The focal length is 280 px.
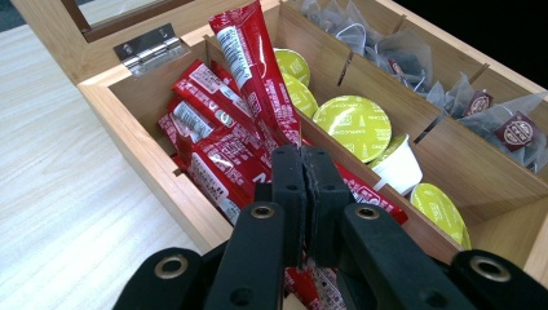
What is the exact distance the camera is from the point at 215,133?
0.506 ft

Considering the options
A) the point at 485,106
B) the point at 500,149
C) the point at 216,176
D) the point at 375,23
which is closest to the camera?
the point at 216,176

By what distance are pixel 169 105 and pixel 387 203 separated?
0.485 feet

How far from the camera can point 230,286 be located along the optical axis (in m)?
0.05

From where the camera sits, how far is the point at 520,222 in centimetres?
15.5

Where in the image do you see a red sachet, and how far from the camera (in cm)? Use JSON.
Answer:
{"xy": [248, 70], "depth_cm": 11.9}

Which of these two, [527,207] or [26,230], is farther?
[26,230]

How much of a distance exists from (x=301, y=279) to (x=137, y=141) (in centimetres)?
9.9

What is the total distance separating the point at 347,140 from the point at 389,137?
28mm

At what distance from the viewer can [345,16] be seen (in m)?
0.23

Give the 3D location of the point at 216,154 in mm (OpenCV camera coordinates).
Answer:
(-27, 0, 135)

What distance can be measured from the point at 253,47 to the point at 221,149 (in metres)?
0.05

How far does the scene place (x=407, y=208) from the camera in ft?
0.44

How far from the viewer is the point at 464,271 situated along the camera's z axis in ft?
0.18

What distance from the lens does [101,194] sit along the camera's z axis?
0.650 feet

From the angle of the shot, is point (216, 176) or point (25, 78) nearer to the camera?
point (216, 176)

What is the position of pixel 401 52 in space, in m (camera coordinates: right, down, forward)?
(0.103, -0.082, 0.222)

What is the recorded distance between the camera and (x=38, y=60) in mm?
258
